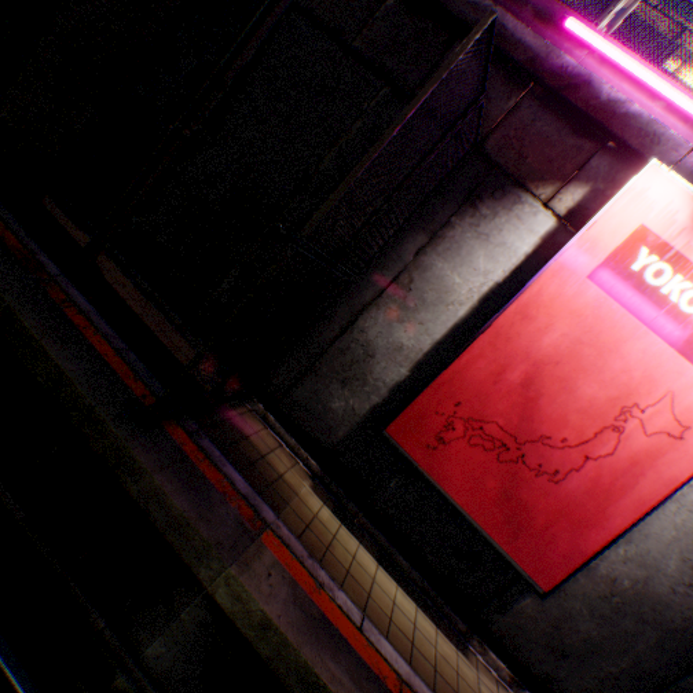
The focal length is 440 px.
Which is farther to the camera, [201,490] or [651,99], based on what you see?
[651,99]

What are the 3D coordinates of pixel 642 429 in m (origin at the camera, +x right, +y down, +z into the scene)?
(3.28, 0.92, 5.08)

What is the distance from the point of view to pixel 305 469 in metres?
6.44

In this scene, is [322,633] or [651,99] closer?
[322,633]

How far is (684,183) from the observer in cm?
498

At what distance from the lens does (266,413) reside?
6634mm

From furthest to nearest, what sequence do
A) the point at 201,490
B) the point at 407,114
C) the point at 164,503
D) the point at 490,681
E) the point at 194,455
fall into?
the point at 490,681
the point at 194,455
the point at 201,490
the point at 164,503
the point at 407,114

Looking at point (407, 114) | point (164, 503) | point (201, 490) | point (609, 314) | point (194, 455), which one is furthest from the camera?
point (609, 314)

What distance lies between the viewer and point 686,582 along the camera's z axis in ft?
18.4

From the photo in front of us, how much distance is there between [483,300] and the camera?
6070 millimetres

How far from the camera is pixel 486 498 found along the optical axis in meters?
5.45

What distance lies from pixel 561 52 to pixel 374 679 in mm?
7372

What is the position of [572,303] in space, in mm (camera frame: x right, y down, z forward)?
(2590, -500, 5210)

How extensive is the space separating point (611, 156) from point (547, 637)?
6.25 m

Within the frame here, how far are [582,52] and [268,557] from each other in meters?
7.41

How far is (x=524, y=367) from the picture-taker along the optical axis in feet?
17.5

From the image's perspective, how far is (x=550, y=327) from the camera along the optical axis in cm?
526

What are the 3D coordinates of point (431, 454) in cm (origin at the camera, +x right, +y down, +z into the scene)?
(104, 135, 558)

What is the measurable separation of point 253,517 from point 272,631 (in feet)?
3.74

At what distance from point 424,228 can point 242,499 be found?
4259mm

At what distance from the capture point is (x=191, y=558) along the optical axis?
399 cm

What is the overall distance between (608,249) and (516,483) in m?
2.89
